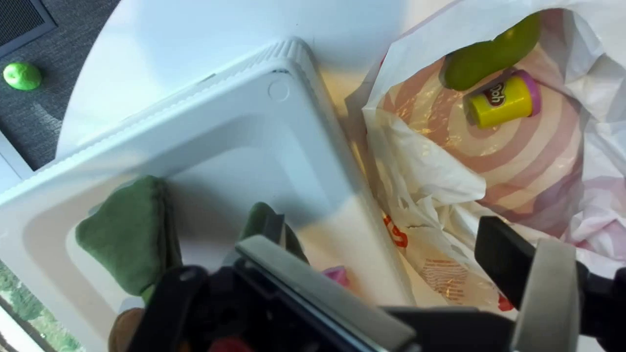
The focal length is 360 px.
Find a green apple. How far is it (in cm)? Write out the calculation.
Position in the image: (22, 75)
Opposite edges: (22, 62), (22, 90)
Size in pixels = 90 - 62 = 28 px
Real size ≈ 8.0 cm
Distance = focal length · real size / size in pixels = 360 · 8.0 / 28 = 102.9 cm
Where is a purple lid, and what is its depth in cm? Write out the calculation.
Position in the image: (531, 84)
Opposite edges: (521, 70), (538, 112)
Size in pixels = √((538 - 521)² + (112 - 70)²) = 45 px
Real size ≈ 4.7 cm
Distance = focal length · real size / size in pixels = 360 · 4.7 / 45 = 37.6 cm
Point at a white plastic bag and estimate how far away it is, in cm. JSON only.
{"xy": [429, 191], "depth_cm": 33.3}
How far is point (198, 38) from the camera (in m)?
0.375
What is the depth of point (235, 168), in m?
0.261
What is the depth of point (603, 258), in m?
0.337
